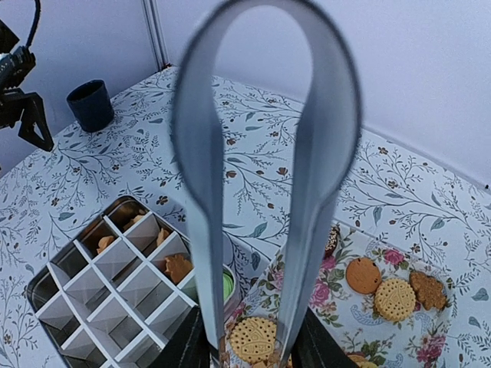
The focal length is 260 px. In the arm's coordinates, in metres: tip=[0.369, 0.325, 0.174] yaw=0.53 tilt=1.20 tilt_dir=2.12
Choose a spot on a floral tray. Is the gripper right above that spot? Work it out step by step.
Floral tray: at (413, 341)
Where the gripper would land: (258, 353)
Gap right in the image ≈ 0.161 m
Gap up in the image ≈ -0.012 m (measured parallel to the ground, though from here the point appears above the landing spot)
Image right, in the arm's axes = (cos(yaw), sin(yaw)) = (cos(0.53), sin(0.53)) = (0.863, 0.506)
Image up, in the arm's axes = (-sin(yaw), cos(yaw)) = (-0.506, 0.863)
Move = gap right × image right + gap up × image up = 0.161 × (0.863, 0.506) + (-0.012) × (-0.506, 0.863) = (0.145, 0.071) m
Target = tip + move = (0.369, 0.325) + (0.145, 0.071) = (0.514, 0.396) m
Length of the move = √(0.145² + 0.071²) = 0.161 m
Lined up (within 0.02 m)? 0.161 ≥ 0.02, so no
